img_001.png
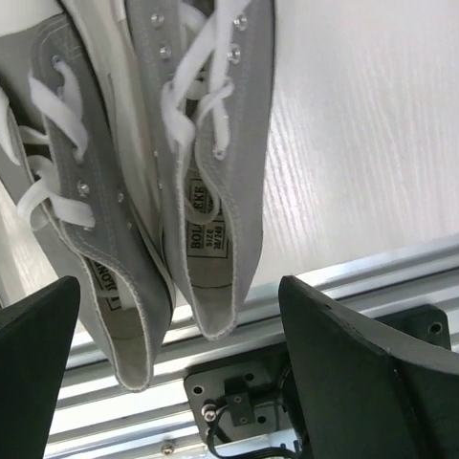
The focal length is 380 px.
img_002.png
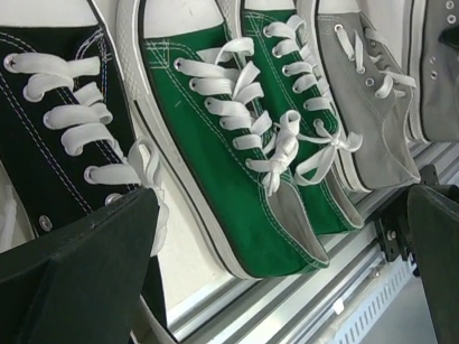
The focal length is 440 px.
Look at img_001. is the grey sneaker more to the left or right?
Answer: left
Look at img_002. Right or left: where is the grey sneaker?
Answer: right
